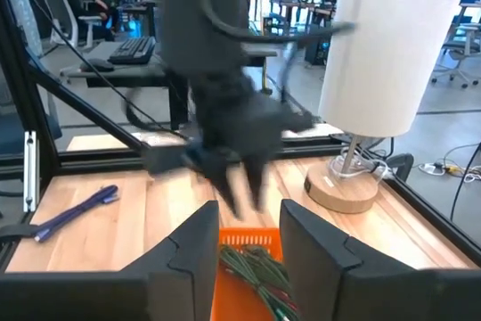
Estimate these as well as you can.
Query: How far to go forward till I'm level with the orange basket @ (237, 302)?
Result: 19.8 cm
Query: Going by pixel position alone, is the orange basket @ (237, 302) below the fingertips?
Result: yes
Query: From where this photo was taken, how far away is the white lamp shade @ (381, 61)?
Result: 41.0 cm
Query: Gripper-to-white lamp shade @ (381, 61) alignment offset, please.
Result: right by 21.4 cm and up by 4.7 cm
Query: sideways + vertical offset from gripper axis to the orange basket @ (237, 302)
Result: right by 0.7 cm and down by 25.5 cm
